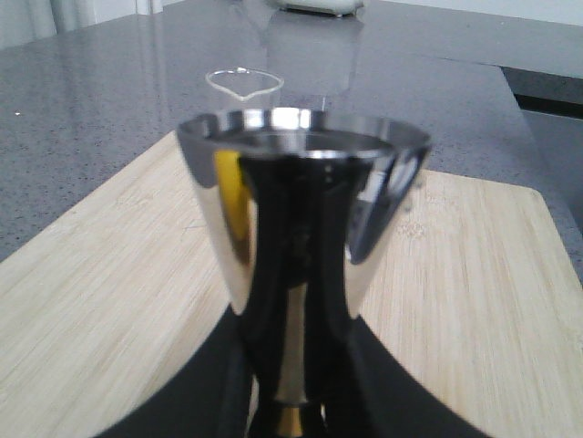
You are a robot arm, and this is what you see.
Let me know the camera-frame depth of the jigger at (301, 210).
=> 6.4 cm
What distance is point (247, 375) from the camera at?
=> 8.5 cm
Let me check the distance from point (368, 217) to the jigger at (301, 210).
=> 1.3 cm
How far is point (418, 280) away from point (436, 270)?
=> 1.5 cm
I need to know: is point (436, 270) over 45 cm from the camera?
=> no
